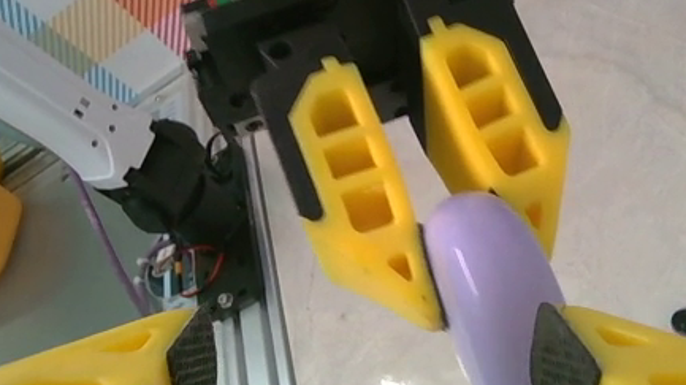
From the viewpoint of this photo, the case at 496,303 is 116 millimetres away.
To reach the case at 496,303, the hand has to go right.
